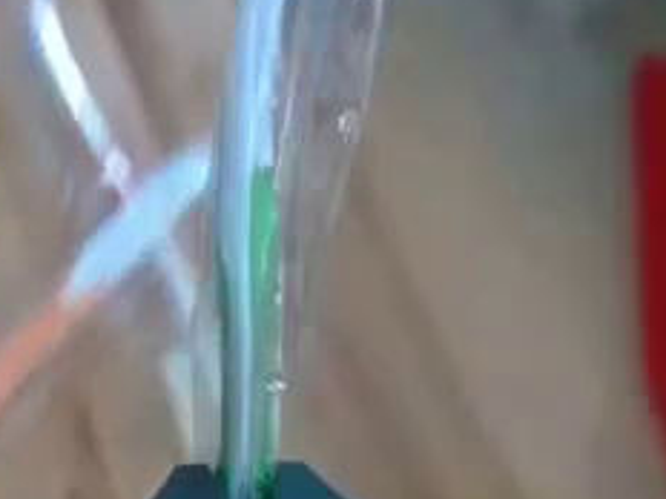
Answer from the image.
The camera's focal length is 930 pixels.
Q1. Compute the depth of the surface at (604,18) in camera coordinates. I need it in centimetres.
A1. 30.8 cm

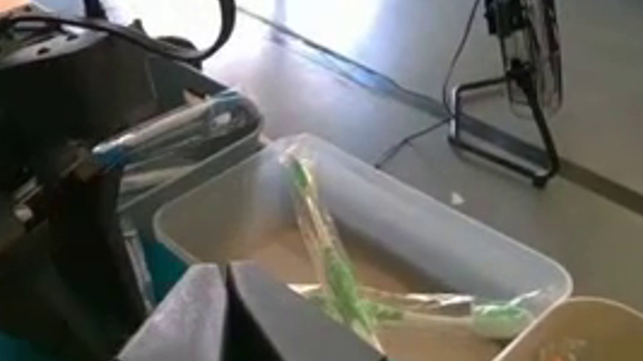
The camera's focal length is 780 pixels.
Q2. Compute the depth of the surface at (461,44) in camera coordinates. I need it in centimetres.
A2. 258.2 cm

